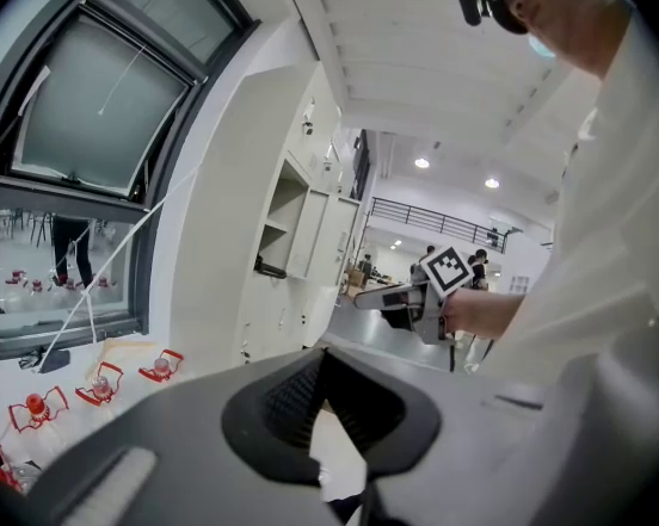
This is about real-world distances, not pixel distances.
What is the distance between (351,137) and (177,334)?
10.475ft

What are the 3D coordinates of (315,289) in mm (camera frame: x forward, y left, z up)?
(1288, 98, -191)

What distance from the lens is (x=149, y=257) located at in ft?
2.20

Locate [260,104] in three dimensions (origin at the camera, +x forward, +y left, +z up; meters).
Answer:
(0.543, 0.262, 0.633)

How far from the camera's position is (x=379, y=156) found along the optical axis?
570.0 centimetres

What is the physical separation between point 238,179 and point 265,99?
366 millimetres

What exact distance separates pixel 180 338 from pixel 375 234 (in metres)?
6.42

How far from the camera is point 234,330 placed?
0.53m

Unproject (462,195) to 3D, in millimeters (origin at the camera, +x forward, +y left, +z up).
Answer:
(5623, -4921, 2482)

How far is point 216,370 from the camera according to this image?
55.3 centimetres

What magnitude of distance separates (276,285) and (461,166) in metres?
6.84

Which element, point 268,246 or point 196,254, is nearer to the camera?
point 196,254

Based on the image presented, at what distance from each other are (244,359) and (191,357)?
251 millimetres

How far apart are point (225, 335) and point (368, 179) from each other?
6849 mm

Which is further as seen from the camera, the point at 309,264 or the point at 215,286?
the point at 309,264

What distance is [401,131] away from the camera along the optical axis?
170.9 centimetres

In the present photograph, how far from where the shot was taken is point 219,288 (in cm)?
55.3

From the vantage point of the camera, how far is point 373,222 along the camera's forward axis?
6660 millimetres

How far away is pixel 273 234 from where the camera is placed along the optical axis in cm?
83.2

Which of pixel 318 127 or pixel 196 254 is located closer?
pixel 196 254

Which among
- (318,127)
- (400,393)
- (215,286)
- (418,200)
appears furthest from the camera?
(418,200)

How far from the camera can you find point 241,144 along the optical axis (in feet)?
1.82

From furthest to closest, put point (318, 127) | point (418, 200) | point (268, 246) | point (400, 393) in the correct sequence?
point (418, 200)
point (268, 246)
point (318, 127)
point (400, 393)
